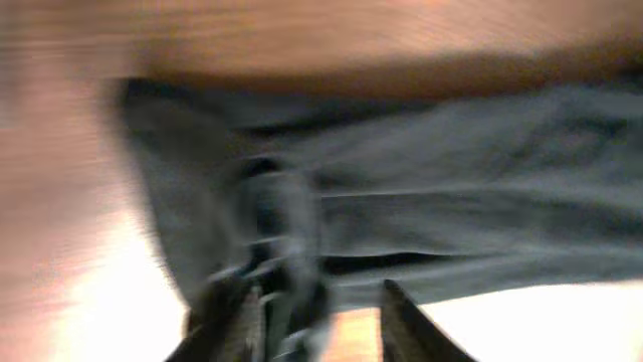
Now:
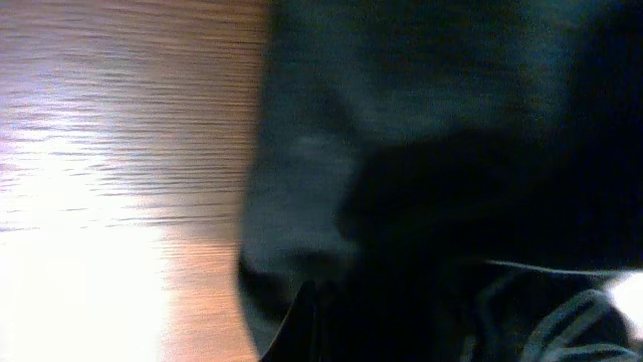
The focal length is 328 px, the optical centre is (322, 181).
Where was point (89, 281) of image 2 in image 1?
[121, 336]
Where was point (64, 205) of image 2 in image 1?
[98, 286]
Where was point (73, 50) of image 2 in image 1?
[89, 210]
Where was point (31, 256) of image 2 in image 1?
[88, 320]
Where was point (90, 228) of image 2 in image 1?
[114, 299]
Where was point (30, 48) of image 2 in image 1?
[73, 213]
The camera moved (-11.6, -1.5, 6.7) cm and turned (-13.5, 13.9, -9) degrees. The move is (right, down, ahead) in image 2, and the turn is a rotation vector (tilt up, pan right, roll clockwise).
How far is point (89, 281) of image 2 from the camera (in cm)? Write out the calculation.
Match in image 1: (121, 336)
Lens distortion: small
With the camera's turn undone = (121, 336) rotated by (13.5, -13.9, 9) degrees = (-8, 228)
Shift in x = -8 - 89 = -97 px
Pixels from centre = -8 - 322 = -330 px
Depth = (focal length * move right - pixels from centre * move ahead) / shift = (328 * (-11.6) - (-330) * 6.7) / (-97) = (-3804.8 - (-2211)) / (-97) = -1593.8 / (-97) = 16.4 cm
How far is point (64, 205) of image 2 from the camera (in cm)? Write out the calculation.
Match in image 1: (98, 286)
Lens distortion: small
With the camera's turn undone = (98, 286) rotated by (13.5, -13.9, 9) degrees = (-43, 170)
Shift in x = -43 - 64 = -107 px
Pixels from centre = -43 - 322 = -365 px
Depth = (focal length * move right - pixels from centre * move ahead) / shift = (328 * (-11.6) - (-365) * 6.7) / (-107) = (-3804.8 - (-2445.5)) / (-107) = -1359.3 / (-107) = 12.7 cm
